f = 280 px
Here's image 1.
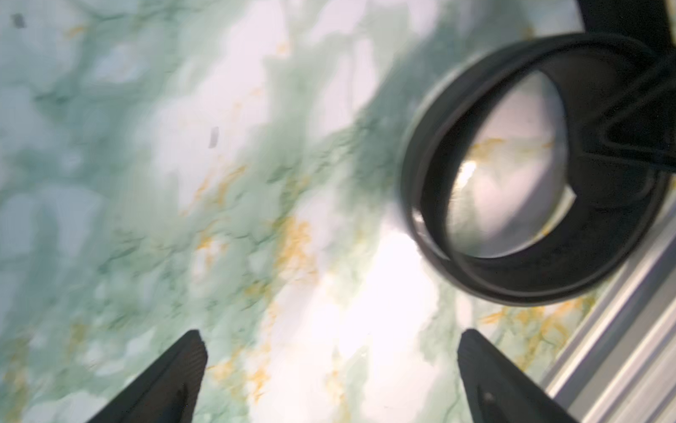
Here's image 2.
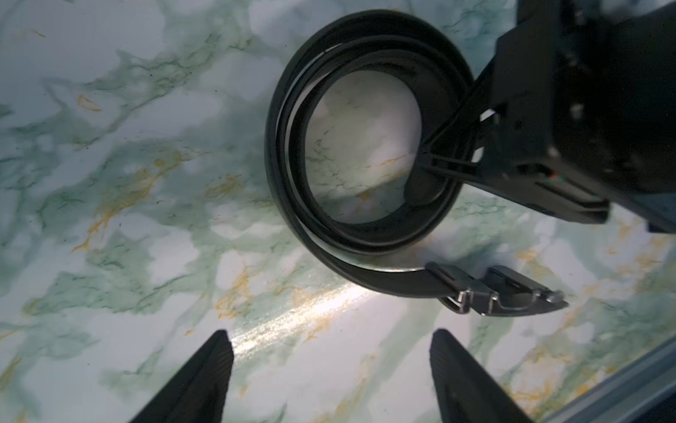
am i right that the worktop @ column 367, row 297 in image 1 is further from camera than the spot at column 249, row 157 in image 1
Yep.
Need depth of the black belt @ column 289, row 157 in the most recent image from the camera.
15.9 cm.
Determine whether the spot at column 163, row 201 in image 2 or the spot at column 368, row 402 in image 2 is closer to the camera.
The spot at column 163, row 201 in image 2.
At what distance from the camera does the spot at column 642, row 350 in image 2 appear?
29.7 cm.
